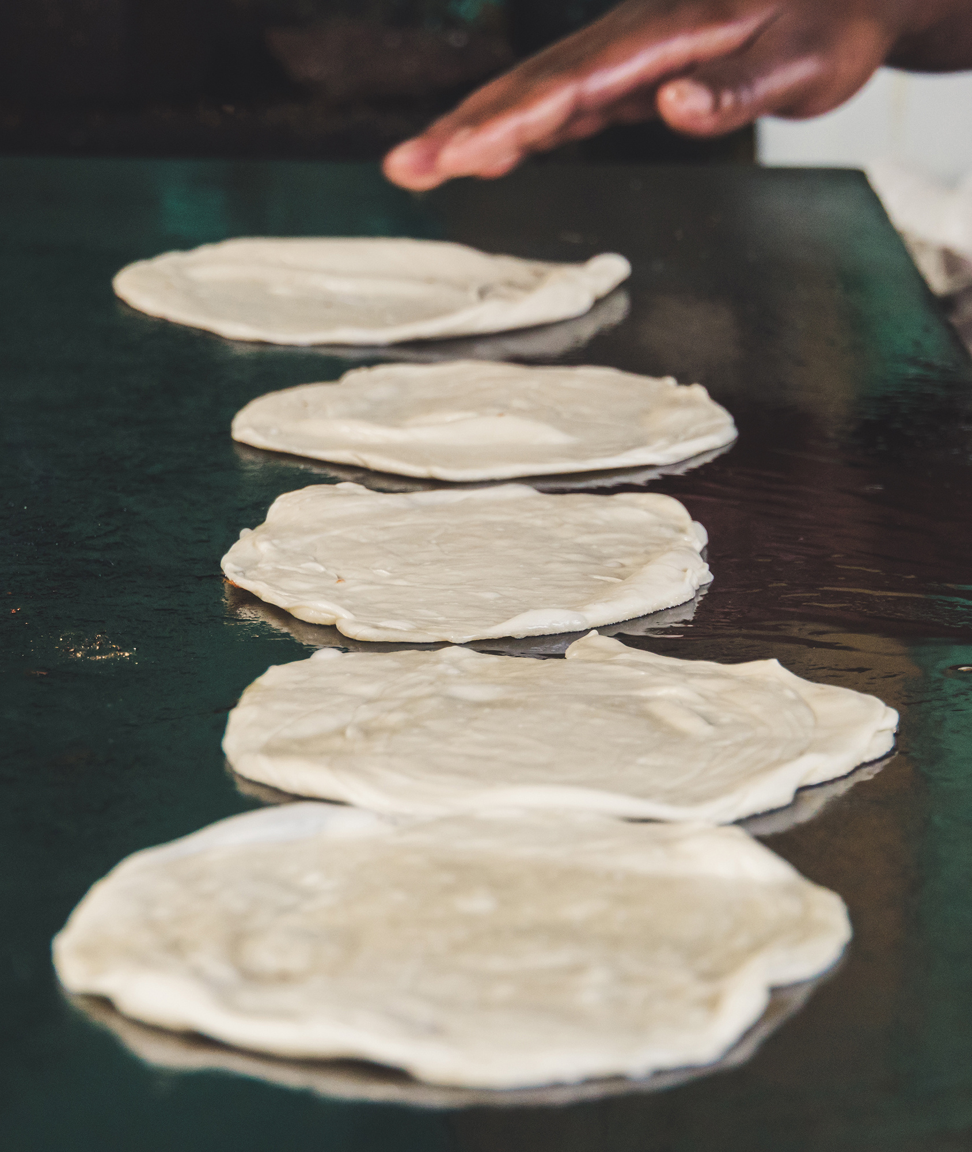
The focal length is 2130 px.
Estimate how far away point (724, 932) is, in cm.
52.3
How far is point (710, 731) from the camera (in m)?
0.609
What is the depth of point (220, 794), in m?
0.589
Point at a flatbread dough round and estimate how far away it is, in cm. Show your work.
Pixel: (451, 940)
Opposite edges: (60, 934), (843, 940)
Span in the image = √((843 - 60)² + (940 - 934)²) = 783 px
Physical span ≈ 19.0 cm
Depth = focal length × physical span / span in the image = 2130 × 19.0 / 783 = 51.7 cm
